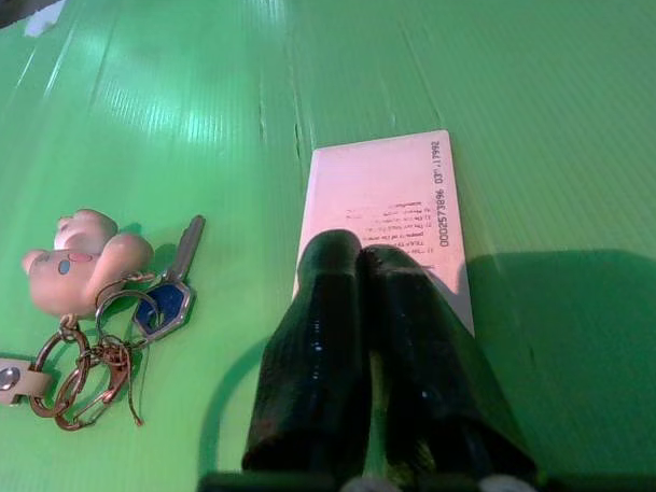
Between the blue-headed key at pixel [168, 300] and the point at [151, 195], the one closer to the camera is the blue-headed key at pixel [168, 300].
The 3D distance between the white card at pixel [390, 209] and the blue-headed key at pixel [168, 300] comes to 8cm.
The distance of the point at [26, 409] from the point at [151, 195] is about 9cm.
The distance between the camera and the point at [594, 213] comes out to 12cm.
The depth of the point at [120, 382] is 13cm.
